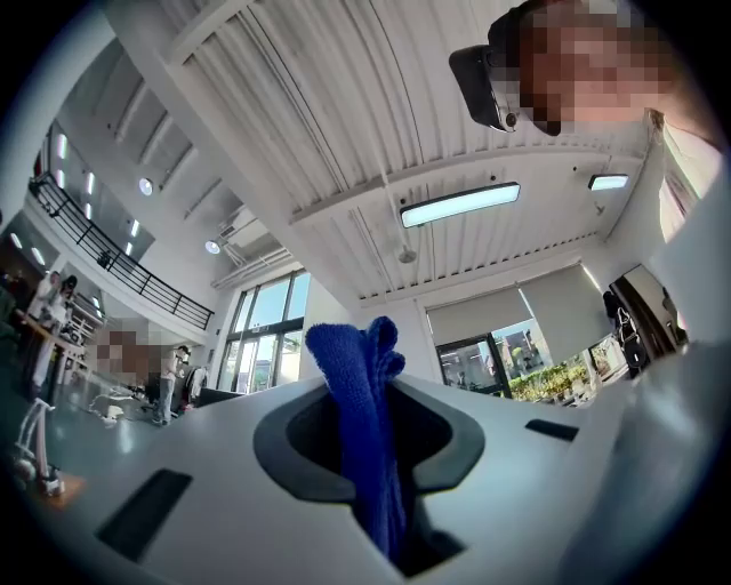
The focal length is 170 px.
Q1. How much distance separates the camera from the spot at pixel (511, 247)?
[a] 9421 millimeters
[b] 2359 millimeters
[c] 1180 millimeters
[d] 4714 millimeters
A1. [b] 2359 millimeters

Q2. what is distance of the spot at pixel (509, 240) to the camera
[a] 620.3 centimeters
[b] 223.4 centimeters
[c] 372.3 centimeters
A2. [b] 223.4 centimeters

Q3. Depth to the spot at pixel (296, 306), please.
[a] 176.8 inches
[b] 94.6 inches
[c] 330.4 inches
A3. [a] 176.8 inches

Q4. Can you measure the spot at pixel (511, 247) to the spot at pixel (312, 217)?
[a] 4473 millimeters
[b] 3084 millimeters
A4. [b] 3084 millimeters

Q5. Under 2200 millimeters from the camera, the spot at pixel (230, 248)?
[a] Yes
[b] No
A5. [b] No

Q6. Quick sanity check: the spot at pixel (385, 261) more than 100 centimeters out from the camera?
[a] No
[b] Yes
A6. [b] Yes

